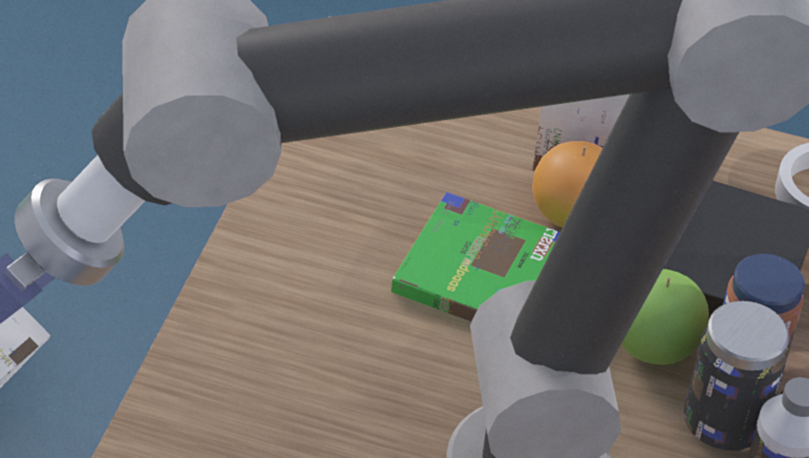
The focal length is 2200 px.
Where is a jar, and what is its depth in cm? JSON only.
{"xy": [736, 374], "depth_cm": 176.8}
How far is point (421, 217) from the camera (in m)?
2.01
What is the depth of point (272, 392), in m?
1.85
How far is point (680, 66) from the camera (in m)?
1.41
